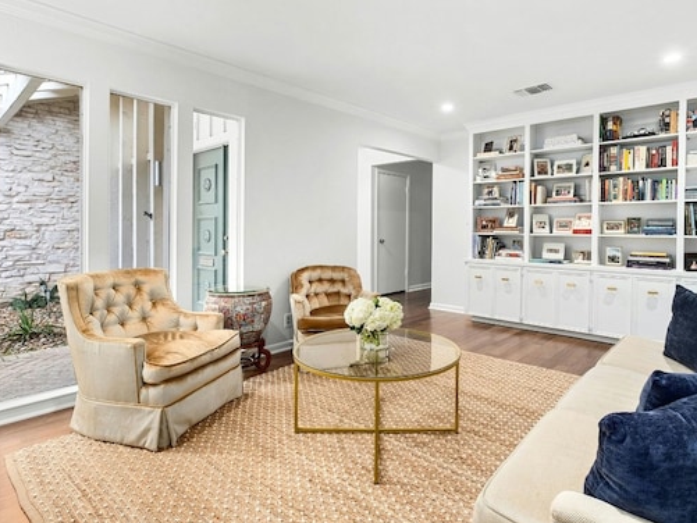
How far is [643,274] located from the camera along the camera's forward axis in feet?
13.2

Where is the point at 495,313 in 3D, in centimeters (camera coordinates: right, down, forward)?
(173, 61, 504)

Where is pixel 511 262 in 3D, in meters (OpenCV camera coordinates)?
(1.86, 0.01, 4.90)

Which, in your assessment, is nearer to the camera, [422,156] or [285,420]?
[285,420]

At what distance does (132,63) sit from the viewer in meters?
3.15

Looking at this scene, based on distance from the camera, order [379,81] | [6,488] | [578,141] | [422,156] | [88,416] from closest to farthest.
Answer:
[6,488] → [88,416] → [379,81] → [578,141] → [422,156]

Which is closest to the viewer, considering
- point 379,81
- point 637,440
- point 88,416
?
point 637,440

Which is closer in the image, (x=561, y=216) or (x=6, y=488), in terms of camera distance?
(x=6, y=488)

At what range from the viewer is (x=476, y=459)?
2158 mm

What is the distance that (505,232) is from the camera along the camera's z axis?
5.10 metres

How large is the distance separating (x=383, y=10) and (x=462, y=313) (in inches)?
159

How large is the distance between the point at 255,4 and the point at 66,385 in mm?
2734

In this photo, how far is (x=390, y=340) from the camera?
2.75 m

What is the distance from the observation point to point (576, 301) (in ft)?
14.6

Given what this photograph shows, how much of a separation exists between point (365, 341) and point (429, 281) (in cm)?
566

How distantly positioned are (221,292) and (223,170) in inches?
59.3

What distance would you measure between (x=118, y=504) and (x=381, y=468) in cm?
112

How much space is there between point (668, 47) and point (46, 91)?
4291 mm

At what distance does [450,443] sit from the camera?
91.4 inches

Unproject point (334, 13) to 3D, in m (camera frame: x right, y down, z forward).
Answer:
(-0.08, -1.51, 2.65)

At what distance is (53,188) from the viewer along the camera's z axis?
10.1 feet

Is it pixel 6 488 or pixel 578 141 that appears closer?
pixel 6 488

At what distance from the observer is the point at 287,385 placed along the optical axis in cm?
318
